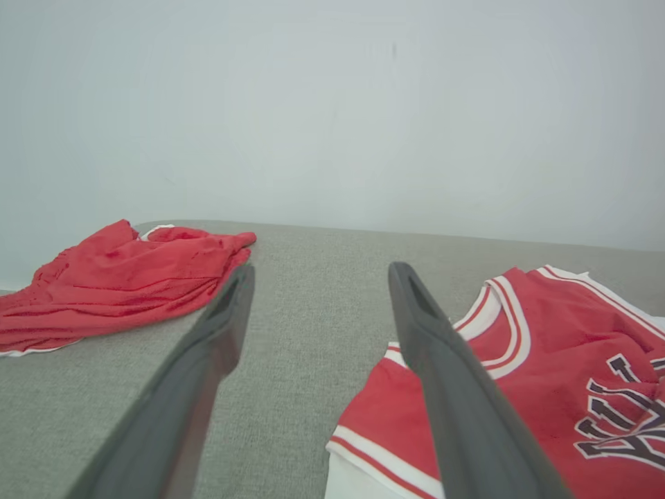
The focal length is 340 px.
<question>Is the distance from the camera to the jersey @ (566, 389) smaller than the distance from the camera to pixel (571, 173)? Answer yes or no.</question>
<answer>yes</answer>
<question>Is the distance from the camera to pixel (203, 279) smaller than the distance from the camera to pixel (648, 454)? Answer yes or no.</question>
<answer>no</answer>
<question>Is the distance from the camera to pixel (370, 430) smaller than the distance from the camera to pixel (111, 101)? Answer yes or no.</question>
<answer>yes</answer>
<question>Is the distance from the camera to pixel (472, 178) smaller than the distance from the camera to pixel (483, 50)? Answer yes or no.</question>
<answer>no</answer>
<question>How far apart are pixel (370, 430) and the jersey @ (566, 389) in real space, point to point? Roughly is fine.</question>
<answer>~132 mm</answer>
